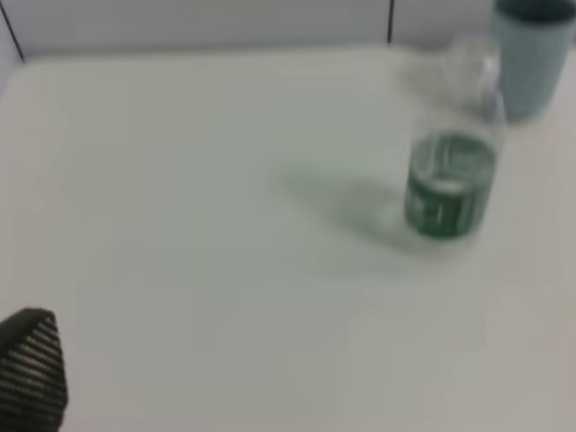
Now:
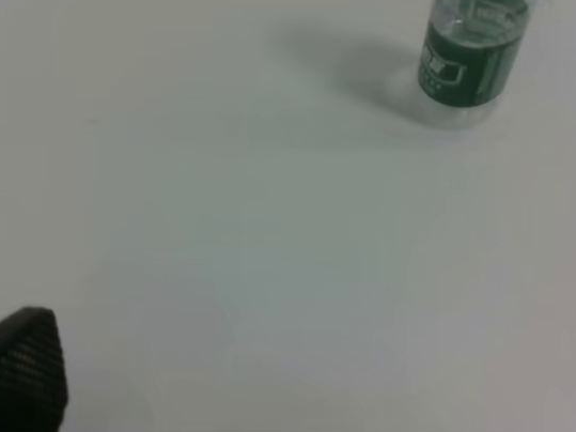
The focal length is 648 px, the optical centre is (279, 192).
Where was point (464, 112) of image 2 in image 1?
[447, 241]
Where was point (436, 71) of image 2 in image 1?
[419, 208]
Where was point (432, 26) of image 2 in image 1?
[412, 171]
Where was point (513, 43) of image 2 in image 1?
[485, 186]
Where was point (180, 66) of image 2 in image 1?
[187, 206]
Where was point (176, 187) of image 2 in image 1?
[184, 321]
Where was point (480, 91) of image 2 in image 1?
[460, 223]
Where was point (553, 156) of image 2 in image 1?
[531, 284]
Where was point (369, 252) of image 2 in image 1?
[366, 382]
